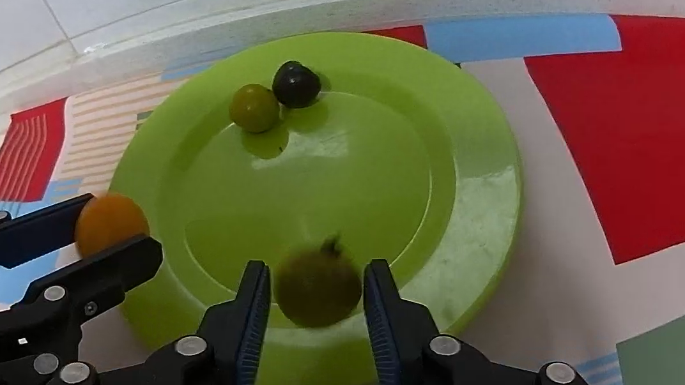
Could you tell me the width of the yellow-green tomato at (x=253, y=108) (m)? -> Approx. 0.028 metres.
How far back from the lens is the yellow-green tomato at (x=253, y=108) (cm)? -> Approx. 21.9 centimetres.
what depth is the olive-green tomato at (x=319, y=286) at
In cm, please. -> Approx. 11.0 centimetres.
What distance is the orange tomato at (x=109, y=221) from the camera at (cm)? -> Approx. 14.0 centimetres.
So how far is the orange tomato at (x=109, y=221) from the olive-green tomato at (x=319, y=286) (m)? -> Approx. 0.089 metres.
